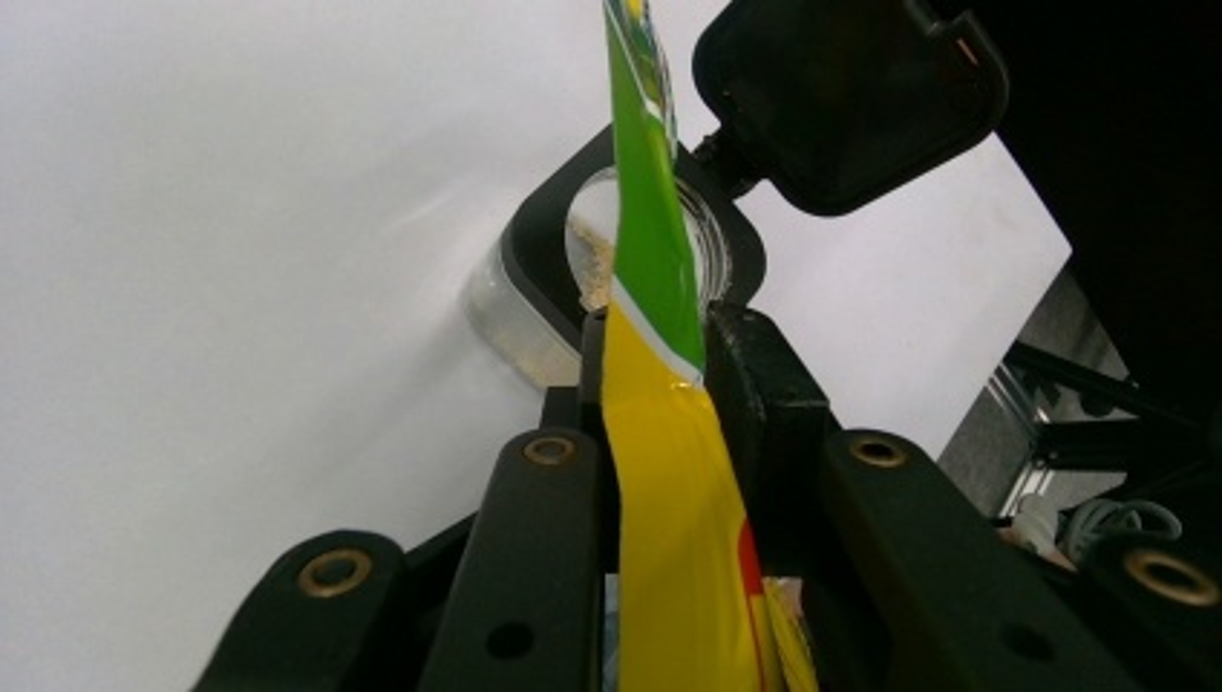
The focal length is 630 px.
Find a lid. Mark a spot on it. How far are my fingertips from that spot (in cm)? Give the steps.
Where the fingertips would meet: pixel (666, 357), depth ≈ 11.2 cm
Lid: pixel (854, 87), depth ≈ 17.6 cm
Ahead = object depth - fingertip depth = 17.6 - 11.2 = 6.4 cm
Right of the fingertips ≈ 5.9 cm
Down from the fingertips ≈ -7.5 cm
Total distance = sqrt(ahead^2 + right^2 + down^2) = sqrt(6.4^2 + 5.9^2 + (-7.5)^2) = 11.5 cm
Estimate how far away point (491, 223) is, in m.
0.264
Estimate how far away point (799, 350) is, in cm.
31.9
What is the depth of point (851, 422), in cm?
32.6
